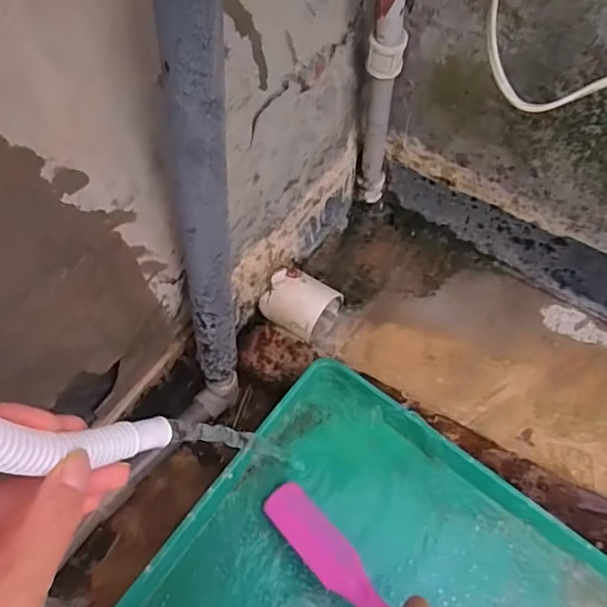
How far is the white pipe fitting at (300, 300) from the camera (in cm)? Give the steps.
Endpoints: (271, 276), (336, 315)
Real span ≈ 9.1 cm
Apparent span = √((336 − 271)² + (315 − 276)²) = 76 px
Focal length ≈ 560 px
Depth = focal length × real span ÷ apparent span = 560 × 9.1 ÷ 76 = 67.1 cm
